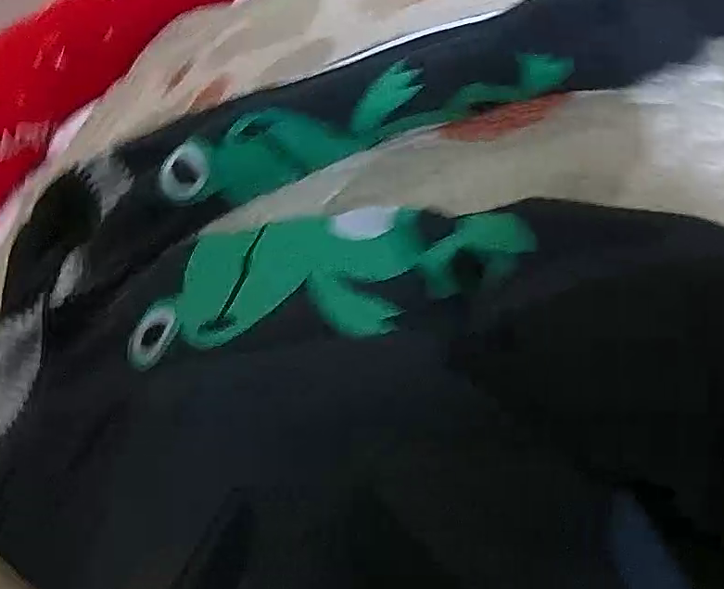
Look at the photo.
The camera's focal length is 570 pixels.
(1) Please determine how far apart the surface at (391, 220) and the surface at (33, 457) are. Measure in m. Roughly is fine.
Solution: 0.19
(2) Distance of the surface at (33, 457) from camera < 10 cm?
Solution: No.
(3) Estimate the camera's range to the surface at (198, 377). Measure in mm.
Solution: 190
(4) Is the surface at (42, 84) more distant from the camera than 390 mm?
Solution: Yes.
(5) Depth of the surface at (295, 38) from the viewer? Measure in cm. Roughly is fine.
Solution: 42
